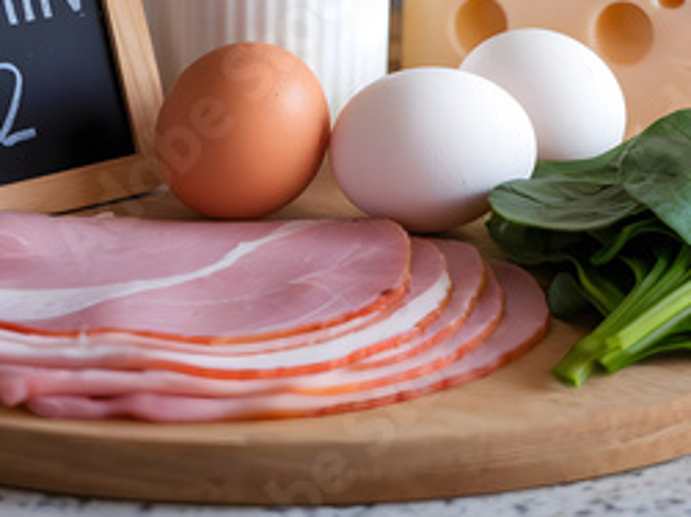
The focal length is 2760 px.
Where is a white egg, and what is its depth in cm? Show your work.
Location: (430, 147)
Endpoints: (331, 160), (532, 133)
Span in pixels = √((532 − 331)² + (160 − 133)²) = 203 px
Actual span ≈ 5.7 cm
Depth = focal length × actual span ÷ span in pixels = 2760 × 5.7 ÷ 203 = 77.5 cm
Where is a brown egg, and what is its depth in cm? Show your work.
Location: (243, 130)
Endpoints: (185, 204), (298, 59)
Span in pixels = √((298 − 185)² + (204 − 59)²) = 184 px
Actual span ≈ 5.2 cm
Depth = focal length × actual span ÷ span in pixels = 2760 × 5.2 ÷ 184 = 78.0 cm
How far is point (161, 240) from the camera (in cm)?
75.1
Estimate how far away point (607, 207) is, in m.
0.74
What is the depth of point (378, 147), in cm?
77.2
